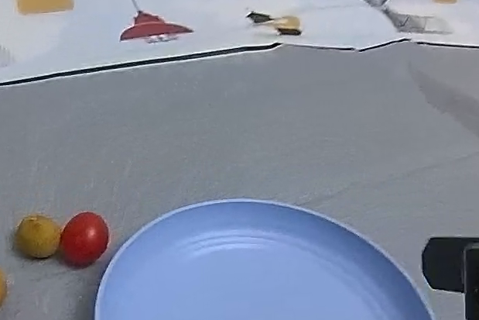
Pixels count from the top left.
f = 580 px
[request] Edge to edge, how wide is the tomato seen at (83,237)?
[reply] About 3.0 centimeters, judging by the image.
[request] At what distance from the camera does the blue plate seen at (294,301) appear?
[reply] The blue plate seen at (294,301) sits about 35.5 centimeters away.
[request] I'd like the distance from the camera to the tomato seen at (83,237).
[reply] The depth is 35.3 centimeters.
